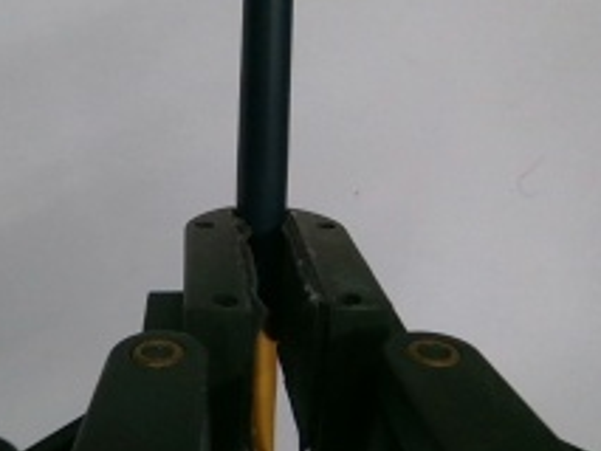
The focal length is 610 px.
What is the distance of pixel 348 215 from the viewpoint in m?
0.209

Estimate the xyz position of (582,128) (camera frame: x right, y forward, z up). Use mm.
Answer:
(106, 250, 36)

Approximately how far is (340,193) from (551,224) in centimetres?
8.3

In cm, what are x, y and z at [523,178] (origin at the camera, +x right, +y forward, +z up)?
(8.0, 23.6, 1.6)

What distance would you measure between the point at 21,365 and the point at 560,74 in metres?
0.220

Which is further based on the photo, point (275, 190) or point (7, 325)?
point (7, 325)

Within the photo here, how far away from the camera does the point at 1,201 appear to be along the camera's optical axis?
172 millimetres

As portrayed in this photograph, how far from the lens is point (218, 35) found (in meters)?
0.206

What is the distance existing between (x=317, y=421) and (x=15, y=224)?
12.6 centimetres

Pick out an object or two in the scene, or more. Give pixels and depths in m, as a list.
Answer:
- pencil [266,80]: 0.119 m

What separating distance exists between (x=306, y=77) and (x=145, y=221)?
0.075m

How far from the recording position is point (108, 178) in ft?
0.605

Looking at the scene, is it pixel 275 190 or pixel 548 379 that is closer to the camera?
pixel 275 190

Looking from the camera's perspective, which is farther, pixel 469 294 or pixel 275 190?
pixel 469 294

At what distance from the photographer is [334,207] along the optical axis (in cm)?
20.8

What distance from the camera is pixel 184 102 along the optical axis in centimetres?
19.8

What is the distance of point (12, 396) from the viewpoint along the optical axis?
0.162m

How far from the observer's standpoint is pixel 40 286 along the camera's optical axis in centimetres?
17.1
